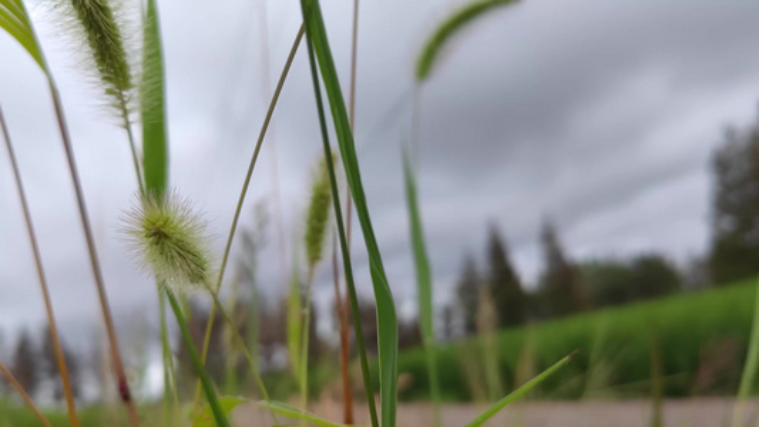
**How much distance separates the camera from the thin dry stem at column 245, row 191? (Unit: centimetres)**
35.5

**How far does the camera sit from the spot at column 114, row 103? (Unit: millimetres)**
367

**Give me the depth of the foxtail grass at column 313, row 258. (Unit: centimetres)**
45.3

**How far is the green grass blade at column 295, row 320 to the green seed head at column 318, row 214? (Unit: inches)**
5.0

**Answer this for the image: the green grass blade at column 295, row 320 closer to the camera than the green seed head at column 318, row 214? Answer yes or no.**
no

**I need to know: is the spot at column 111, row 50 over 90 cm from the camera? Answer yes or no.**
no

